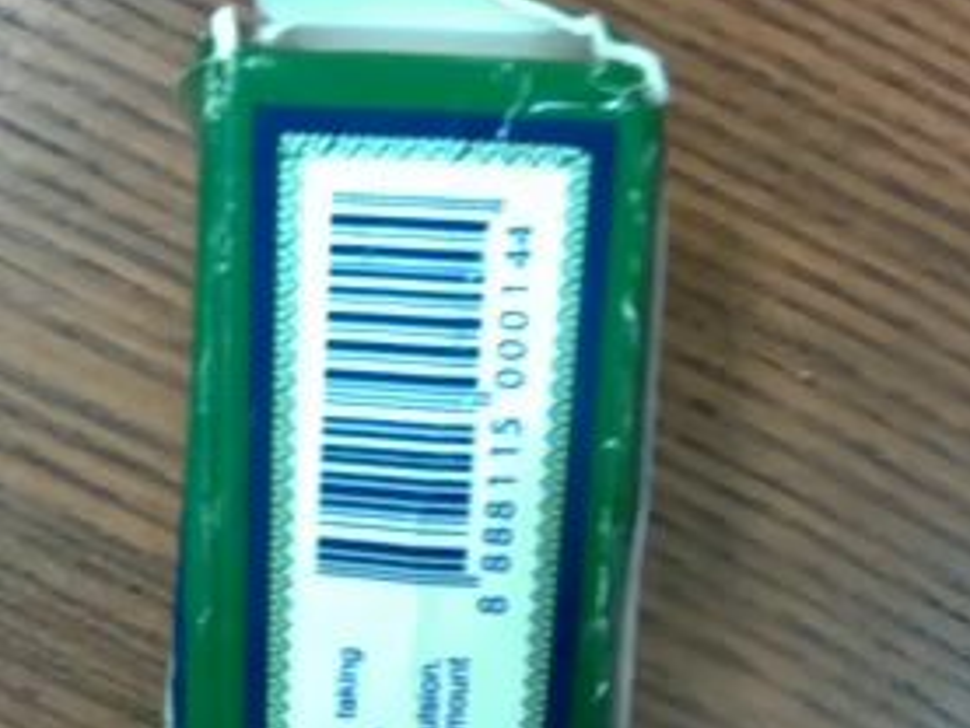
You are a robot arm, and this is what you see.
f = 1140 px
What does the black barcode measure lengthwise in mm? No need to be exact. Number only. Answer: 23
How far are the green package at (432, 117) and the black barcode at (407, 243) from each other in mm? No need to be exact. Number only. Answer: 7
